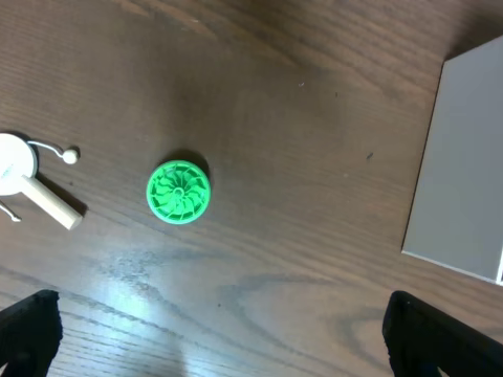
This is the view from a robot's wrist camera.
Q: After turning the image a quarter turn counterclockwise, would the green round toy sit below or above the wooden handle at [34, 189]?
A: above
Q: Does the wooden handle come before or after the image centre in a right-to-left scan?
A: after
